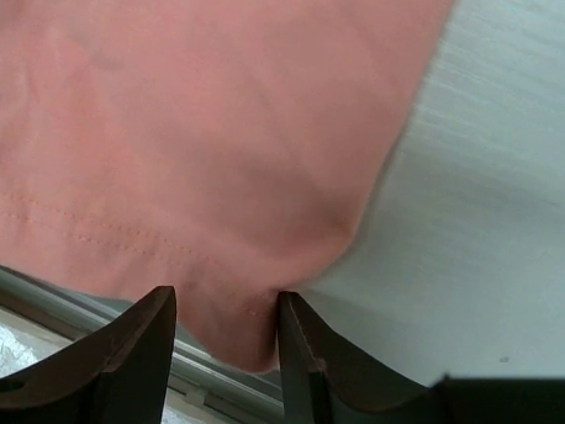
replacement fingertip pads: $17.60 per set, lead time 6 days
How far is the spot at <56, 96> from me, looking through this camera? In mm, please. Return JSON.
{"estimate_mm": 152}
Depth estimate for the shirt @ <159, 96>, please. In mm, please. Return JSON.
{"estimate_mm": 145}
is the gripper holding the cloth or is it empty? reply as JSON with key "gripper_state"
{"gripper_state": "holding the cloth"}
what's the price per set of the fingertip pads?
The fingertip pads cost $17.60 per set.
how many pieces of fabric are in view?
There is one piece of fabric in view.
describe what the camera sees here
Two black gripper fingers pinch the stitched edge of a salmon-pink cloth lying on a pale surface, with a metallic strip along the surface's edge at the lower left.
